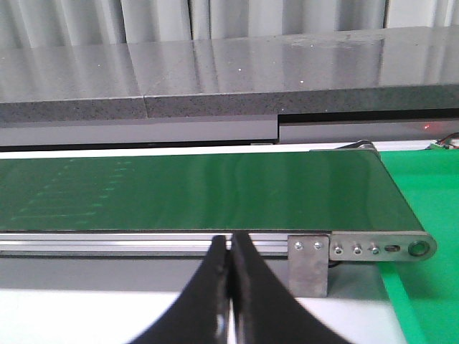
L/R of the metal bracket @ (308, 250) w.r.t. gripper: Right.
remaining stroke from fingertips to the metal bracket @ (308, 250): 15 cm.
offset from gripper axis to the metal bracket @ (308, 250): Right: 6 cm, down: 10 cm.
